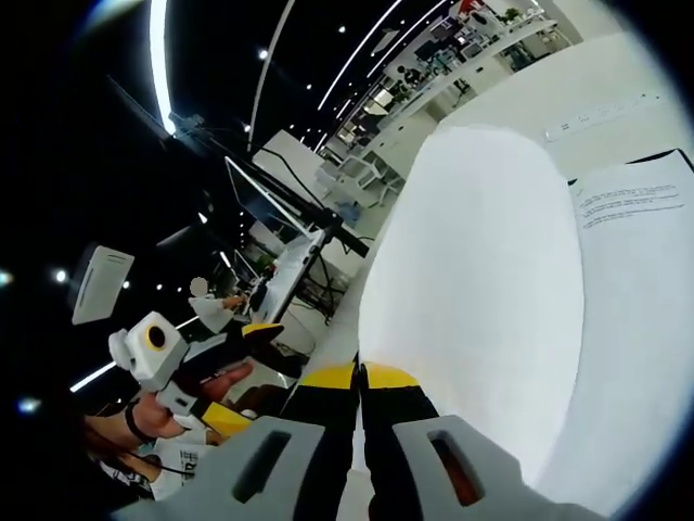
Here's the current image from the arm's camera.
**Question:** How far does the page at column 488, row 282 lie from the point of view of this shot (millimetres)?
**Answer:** approx. 206 mm

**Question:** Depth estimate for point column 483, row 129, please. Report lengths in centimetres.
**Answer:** approx. 42.0 cm

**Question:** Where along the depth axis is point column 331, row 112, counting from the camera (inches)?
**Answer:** approx. 180.6 in

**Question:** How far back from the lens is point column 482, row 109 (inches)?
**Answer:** approx. 19.8 in

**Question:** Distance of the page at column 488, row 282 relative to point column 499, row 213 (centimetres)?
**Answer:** approx. 10.5 cm

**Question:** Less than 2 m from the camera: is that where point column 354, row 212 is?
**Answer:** nope

